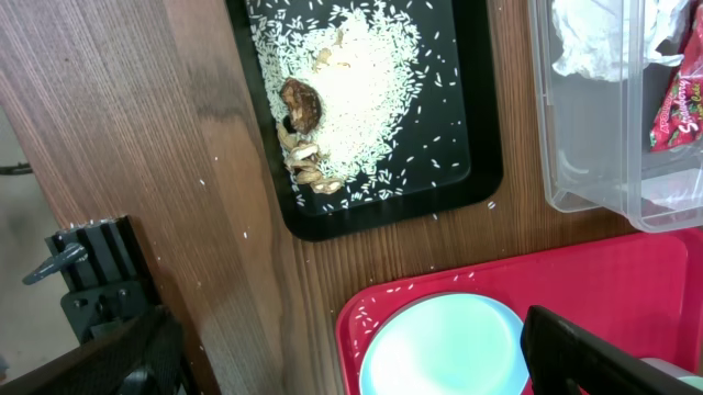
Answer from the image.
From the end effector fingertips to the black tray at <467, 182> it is 27 centimeters.
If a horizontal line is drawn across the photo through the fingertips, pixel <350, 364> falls below it.
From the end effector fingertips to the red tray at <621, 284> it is 43 centimeters.
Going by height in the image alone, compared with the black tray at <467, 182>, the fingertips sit lower.
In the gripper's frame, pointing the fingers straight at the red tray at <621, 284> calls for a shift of 30 centimeters to the right and 19 centimeters down.
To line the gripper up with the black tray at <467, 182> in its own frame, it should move 11 centimeters to the right and 6 centimeters down.
